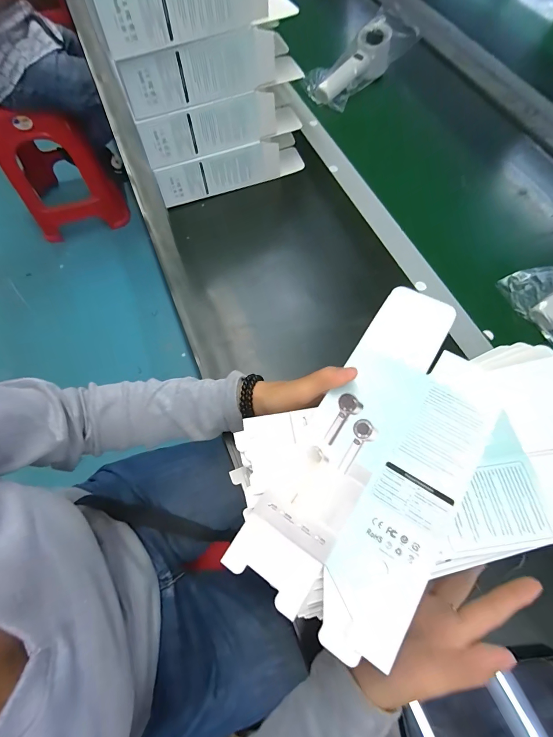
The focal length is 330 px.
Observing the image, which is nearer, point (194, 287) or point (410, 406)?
point (410, 406)

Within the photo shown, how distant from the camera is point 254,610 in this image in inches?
18.63

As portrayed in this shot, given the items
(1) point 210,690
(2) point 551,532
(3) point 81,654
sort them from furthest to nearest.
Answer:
(1) point 210,690 > (2) point 551,532 > (3) point 81,654

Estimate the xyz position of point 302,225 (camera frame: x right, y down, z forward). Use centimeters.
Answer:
(4.0, -22.7, 53.3)

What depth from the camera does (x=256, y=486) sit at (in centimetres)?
24.3

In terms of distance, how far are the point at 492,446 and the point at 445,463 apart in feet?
0.13

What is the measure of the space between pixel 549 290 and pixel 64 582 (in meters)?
0.59

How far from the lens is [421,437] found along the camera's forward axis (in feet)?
0.82

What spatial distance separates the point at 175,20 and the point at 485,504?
0.54m

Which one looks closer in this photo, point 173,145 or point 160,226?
point 173,145

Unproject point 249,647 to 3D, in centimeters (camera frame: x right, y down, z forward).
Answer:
(-3.7, 37.5, 43.7)

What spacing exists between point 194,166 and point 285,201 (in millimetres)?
149

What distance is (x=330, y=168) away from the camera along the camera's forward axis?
544 mm

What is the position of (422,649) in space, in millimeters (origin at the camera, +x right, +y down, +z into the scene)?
(94, 184, 218)

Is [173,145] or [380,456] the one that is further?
[173,145]

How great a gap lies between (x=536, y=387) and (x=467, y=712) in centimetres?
27.3

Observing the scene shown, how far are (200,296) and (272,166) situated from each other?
243mm

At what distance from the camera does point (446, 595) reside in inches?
10.67

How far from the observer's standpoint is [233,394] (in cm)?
31.6

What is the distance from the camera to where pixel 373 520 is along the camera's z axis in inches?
8.92

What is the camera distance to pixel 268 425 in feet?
0.85

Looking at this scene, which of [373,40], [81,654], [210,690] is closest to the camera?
[81,654]

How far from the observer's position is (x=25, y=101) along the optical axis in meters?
1.03
